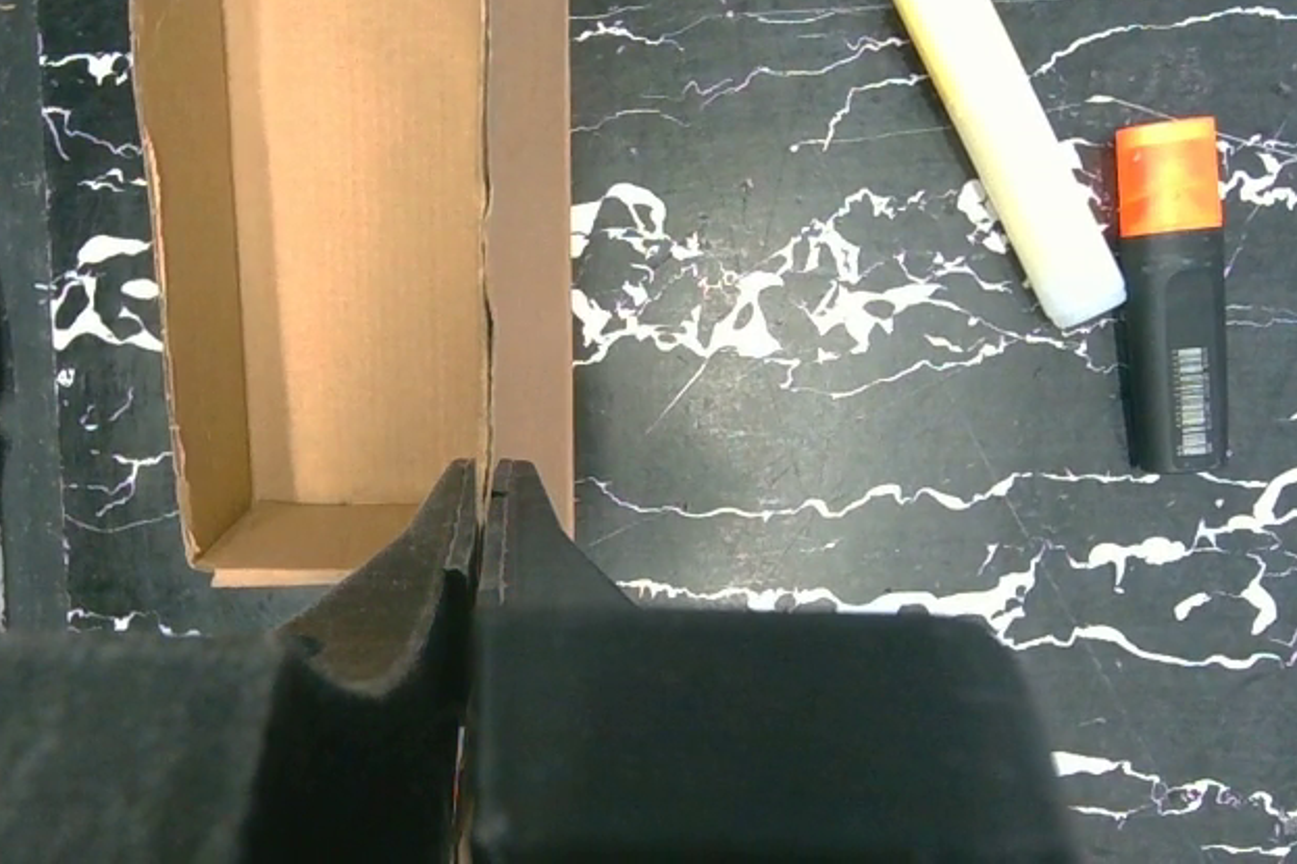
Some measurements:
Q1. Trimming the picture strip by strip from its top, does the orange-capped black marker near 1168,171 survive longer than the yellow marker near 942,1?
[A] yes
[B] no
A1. A

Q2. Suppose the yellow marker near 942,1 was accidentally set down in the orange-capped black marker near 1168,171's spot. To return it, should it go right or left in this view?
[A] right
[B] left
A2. B

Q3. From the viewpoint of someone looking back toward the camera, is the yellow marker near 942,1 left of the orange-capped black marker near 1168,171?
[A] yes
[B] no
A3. B

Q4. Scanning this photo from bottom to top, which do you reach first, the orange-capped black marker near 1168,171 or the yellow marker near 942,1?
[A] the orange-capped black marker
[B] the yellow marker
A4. A

